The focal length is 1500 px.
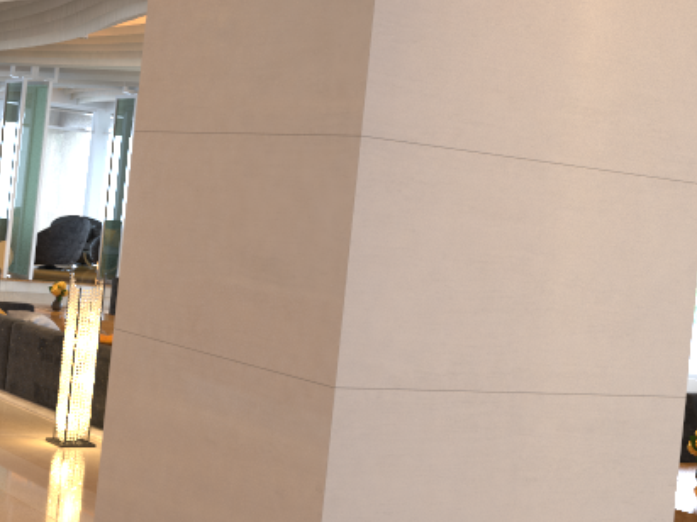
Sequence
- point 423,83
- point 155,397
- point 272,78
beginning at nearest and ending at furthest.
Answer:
point 423,83, point 272,78, point 155,397

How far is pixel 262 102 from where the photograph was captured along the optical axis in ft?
13.4

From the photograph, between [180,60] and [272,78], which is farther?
[180,60]

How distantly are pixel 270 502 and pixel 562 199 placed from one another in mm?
1129

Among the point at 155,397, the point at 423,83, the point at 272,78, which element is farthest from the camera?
the point at 155,397

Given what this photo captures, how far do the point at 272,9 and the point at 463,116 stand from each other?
63 centimetres

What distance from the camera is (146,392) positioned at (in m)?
4.53

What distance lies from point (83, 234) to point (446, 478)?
2462 centimetres

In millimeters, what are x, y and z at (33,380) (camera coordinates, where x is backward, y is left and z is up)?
(-11610, 2433, -920)

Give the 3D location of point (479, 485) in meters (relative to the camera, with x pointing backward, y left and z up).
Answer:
(-4.01, -0.34, -0.59)

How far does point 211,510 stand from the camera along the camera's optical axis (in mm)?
4169

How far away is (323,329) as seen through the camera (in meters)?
3.78

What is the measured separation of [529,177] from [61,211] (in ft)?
94.7

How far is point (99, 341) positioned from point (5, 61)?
13350mm

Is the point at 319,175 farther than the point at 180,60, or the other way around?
the point at 180,60

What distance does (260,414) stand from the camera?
4.00 meters

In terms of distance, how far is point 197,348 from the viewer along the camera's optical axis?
4.30 meters

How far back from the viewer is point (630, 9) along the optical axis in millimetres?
4185

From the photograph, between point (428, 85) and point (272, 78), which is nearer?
point (428, 85)

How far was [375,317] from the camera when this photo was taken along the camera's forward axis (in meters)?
3.77

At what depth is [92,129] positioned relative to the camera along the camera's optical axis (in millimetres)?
32345

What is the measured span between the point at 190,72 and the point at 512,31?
103cm

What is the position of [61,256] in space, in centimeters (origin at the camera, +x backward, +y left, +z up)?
(-2764, 528, 8)
